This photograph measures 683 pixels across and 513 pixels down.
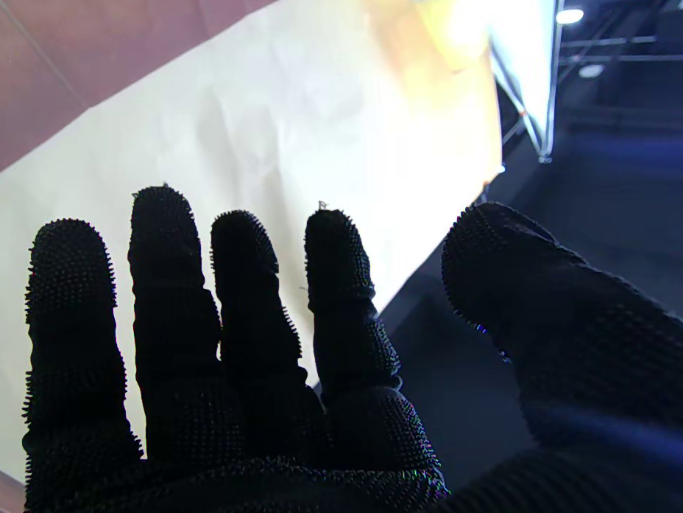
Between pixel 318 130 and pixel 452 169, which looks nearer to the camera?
pixel 318 130

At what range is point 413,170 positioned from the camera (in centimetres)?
116.5

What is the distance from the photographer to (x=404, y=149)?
1.119 meters

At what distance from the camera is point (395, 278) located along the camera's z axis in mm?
1256

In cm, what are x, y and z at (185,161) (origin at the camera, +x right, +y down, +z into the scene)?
(-31.4, -19.1, 77.9)

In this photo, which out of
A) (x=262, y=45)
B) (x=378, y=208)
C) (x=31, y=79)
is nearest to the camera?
(x=31, y=79)

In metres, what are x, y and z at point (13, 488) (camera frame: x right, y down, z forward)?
(-0.673, 0.477, 0.749)

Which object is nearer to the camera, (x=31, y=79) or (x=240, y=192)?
(x=31, y=79)

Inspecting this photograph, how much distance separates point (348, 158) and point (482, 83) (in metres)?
0.523

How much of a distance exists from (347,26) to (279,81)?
0.668 feet

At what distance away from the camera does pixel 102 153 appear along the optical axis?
0.681 meters

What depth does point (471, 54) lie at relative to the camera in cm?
116.4

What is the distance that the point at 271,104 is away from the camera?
0.852 metres

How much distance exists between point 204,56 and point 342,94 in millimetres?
333

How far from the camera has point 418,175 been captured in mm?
1183

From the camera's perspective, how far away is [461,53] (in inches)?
44.97

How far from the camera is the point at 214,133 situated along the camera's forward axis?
79.8 cm

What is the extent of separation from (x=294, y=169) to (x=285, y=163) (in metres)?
0.026

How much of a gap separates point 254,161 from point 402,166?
1.473 feet

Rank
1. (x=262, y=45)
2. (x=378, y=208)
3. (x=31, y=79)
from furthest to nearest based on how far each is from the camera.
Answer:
(x=378, y=208), (x=262, y=45), (x=31, y=79)

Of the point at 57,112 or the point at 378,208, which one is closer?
the point at 57,112

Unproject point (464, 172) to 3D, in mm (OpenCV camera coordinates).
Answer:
(379, -263, 1304)

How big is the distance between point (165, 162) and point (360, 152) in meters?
0.483
